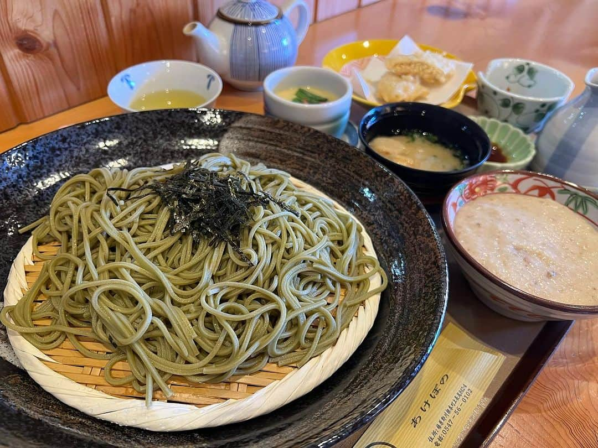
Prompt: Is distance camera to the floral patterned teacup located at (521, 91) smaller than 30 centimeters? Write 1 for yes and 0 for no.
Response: 0

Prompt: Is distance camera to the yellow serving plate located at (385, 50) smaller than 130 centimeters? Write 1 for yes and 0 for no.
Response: 1

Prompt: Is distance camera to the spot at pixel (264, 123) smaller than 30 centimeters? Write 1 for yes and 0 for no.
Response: 0

